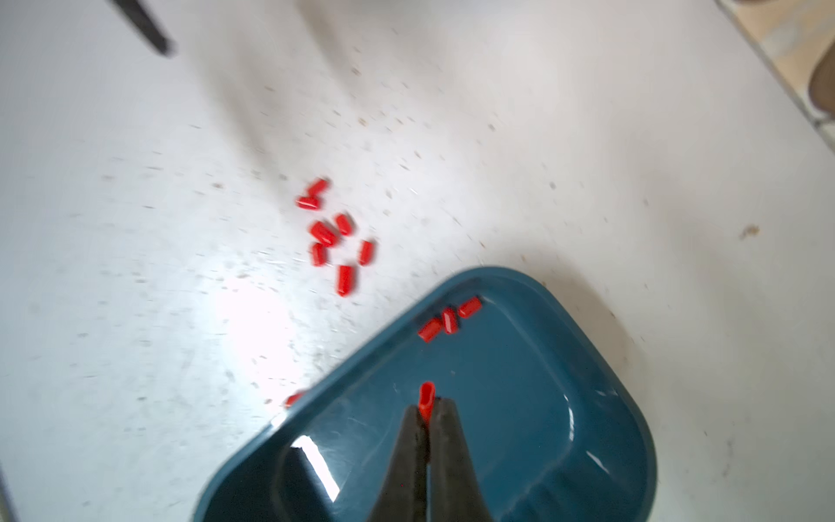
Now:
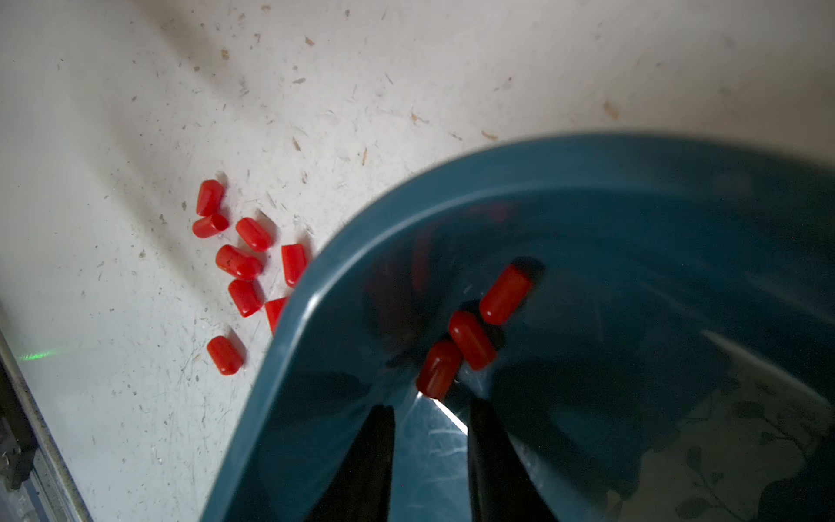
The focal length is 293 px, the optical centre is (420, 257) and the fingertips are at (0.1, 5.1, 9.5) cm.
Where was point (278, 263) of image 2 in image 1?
[350, 247]
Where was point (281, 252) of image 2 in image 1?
[358, 243]
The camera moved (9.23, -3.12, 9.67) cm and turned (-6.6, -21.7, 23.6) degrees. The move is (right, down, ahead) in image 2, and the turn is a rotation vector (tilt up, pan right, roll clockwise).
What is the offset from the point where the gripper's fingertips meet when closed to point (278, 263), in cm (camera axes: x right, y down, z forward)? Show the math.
In image 1: (350, 247)
Lens distortion: small
With the camera's turn undone = (350, 247) rotated by (6.6, 21.7, -23.6) degrees = (454, 220)
Disparity in x = 454 - 278 = 176 px
Pixels from centre = 454 - 420 = 34 px
Depth = (focal length × move right - pixels from centre × move ahead) / disparity = (293 × 9.23 - 34 × 9.67) / 176 = (2704.39 - 328.78) / 176 = 2375.61 / 176 = 13.5 cm
Right of the camera = (x - centre x) × depth / focal length = (278 - 420) × 13.5 / 293 = -6.5 cm
Down from the camera = (y - centre y) × depth / focal length = (263 - 257) × 13.5 / 293 = 0.3 cm
From the fingertips = (right, down, depth) - fingertips = (-6.5, 0.3, 13.5) - (0.1, 5.1, 9.5) = (-6.6, -4.8, 4.0) cm
Would closing now pinch that exact spot? no
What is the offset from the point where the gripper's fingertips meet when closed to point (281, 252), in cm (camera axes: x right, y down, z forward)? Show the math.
In image 1: (358, 243)
Lens distortion: small
With the camera's turn undone = (358, 243) rotated by (6.6, 21.7, -23.6) degrees = (460, 213)
Disparity in x = 460 - 281 = 179 px
Pixels from centre = 460 - 420 = 40 px
Depth = (focal length × move right - pixels from centre × move ahead) / disparity = (293 × 9.23 - 40 × 9.67) / 179 = (2704.39 - 386.8) / 179 = 2317.59 / 179 = 12.9 cm
Right of the camera = (x - centre x) × depth / focal length = (281 - 420) × 12.9 / 293 = -6.1 cm
Down from the camera = (y - centre y) × depth / focal length = (252 - 257) × 12.9 / 293 = -0.2 cm
From the fingertips = (right, down, depth) - fingertips = (-6.1, -0.2, 12.9) - (0.1, 5.1, 9.5) = (-6.2, -5.3, 3.4) cm
Would closing now pinch that exact spot? no
